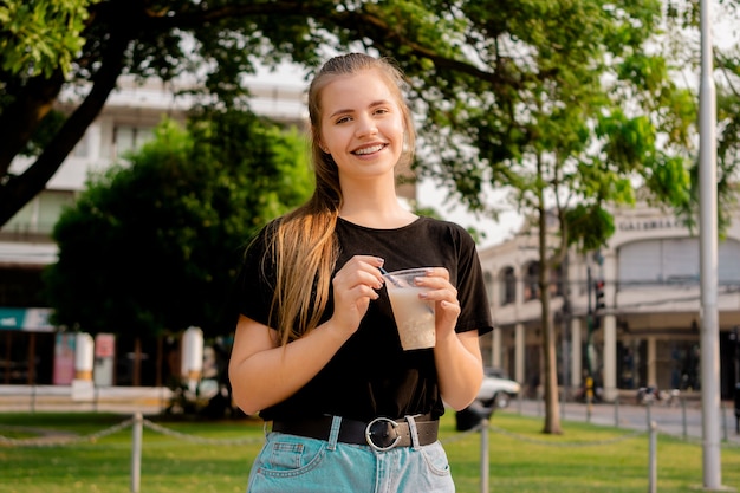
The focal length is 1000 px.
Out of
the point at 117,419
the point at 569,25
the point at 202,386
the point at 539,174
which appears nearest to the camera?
the point at 569,25

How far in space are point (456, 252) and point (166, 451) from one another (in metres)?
15.3

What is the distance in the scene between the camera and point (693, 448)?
770 inches

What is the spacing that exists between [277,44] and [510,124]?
13.5ft

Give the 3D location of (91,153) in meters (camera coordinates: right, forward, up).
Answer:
(-12.09, 43.34, 4.06)

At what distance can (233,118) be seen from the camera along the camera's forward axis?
17453 millimetres

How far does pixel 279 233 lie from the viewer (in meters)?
2.48

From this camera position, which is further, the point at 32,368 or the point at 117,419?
the point at 32,368

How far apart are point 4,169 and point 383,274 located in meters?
11.5

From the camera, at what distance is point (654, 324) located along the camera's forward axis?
156ft

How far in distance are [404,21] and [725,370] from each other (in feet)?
120

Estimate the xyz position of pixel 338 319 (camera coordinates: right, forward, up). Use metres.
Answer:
(-0.07, 2.24, -0.16)

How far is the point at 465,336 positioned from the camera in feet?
8.21

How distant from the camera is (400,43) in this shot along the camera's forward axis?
13094mm

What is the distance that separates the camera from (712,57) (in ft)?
43.9

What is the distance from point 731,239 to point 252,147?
1277 inches

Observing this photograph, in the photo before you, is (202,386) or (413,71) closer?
(413,71)

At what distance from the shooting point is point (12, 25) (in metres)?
8.73

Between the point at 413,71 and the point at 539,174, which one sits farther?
the point at 539,174

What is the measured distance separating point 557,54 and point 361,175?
10778mm

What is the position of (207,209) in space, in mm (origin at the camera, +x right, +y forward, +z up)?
(-4072, 25000, 918)

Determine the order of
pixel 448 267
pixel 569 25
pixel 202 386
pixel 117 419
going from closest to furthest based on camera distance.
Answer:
pixel 448 267
pixel 569 25
pixel 117 419
pixel 202 386

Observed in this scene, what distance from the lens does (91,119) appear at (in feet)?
45.1
